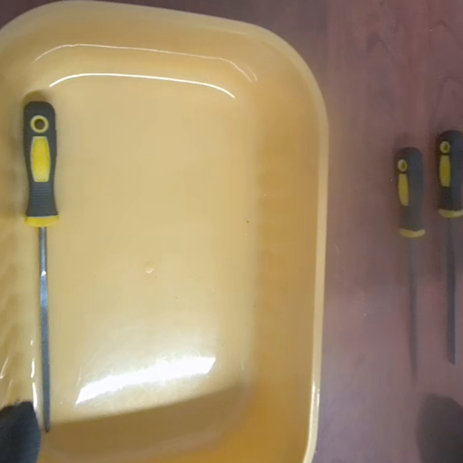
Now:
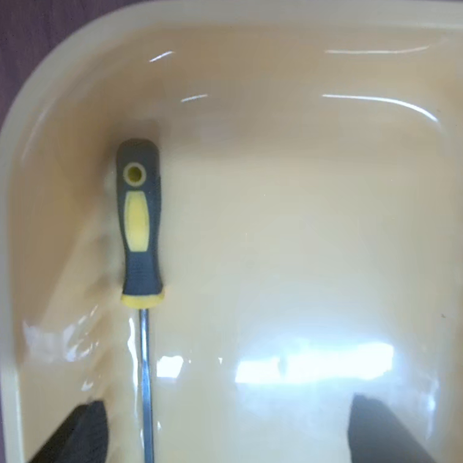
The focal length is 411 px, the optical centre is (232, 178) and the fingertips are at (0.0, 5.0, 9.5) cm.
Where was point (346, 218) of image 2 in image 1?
[184, 158]
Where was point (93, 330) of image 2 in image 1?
[3, 250]
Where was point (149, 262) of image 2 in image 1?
[49, 190]
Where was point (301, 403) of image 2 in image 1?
[162, 295]
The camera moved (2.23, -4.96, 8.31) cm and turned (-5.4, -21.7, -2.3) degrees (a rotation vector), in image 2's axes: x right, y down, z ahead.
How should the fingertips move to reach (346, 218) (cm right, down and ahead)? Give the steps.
Same point in image 1: (184, 158)
Lens distortion: small
With the camera's turn undone = (184, 158) rotated by (5.4, 21.7, 2.3) degrees = (345, 119)
Disparity in y = 119 - 218 = -99 px
Pixels from centre = 119 - 178 = -59 px
Depth = (focal length * move down - pixels from centre * move ahead) / disparity = (411 * (-4.96) - (-59) * 8.31) / (-99) = (-2038.56 - (-490.29)) / (-99) = -1548.27 / (-99) = 15.6 cm
Right of the camera = (x - centre x) * depth / focal length = (346 - 232) * 15.6 / 411 = 4.3 cm
Down from the camera = (y - centre y) * depth / focal length = (218 - 178) * 15.6 / 411 = 1.5 cm
Offset = (right, down, depth) - fingertips = (4.3, 1.5, 15.6) - (0.0, 5.0, 9.5) = (4.3, -3.5, 6.1) cm
Between the fingers? no
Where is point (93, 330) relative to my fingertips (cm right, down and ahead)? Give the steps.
Same point in image 1: (3, 250)
Lens distortion: small
With the camera's turn undone = (3, 250) rotated by (5.4, 21.7, 2.3) degrees = (178, 199)
Disparity in y = 199 - 330 = -131 px
Pixels from centre = 199 - 178 = 21 px
Depth = (focal length * move down - pixels from centre * move ahead) / disparity = (411 * (-4.96) - 21 * 8.31) / (-131) = (-2038.56 - 174.51) / (-131) = -2213.07 / (-131) = 16.9 cm
Right of the camera ~ -5.7 cm
Down from the camera ~ 5.8 cm
Offset = (right, down, depth) - fingertips = (-5.7, 5.8, 16.9) - (0.0, 5.0, 9.5) = (-5.7, 0.8, 7.4) cm
Between the fingers? no
